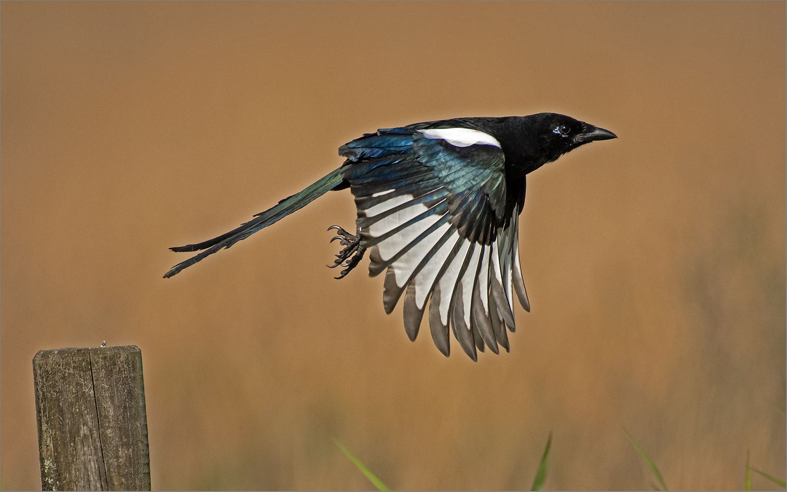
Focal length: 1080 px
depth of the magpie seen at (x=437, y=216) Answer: 108.0 cm
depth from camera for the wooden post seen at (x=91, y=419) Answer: 90.3 cm
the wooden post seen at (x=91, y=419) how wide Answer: 8.8 cm
